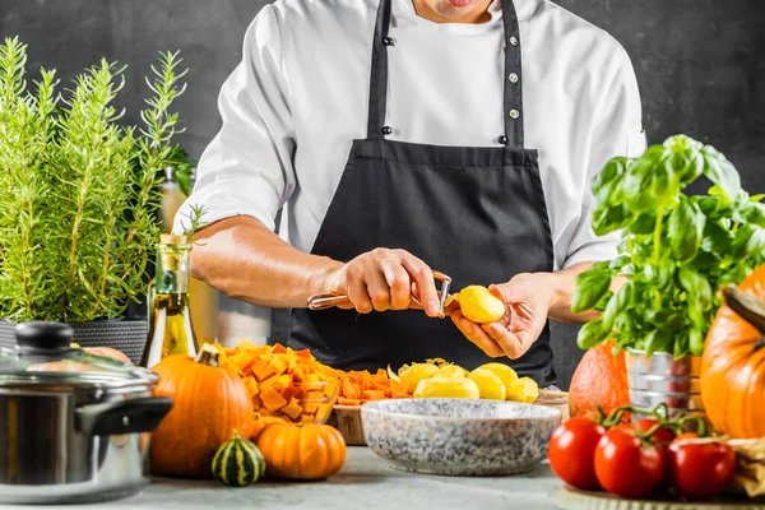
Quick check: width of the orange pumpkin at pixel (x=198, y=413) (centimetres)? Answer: 10.0
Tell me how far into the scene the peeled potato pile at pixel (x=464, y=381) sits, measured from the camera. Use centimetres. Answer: 180.6
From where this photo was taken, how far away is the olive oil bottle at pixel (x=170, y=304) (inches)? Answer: 67.4
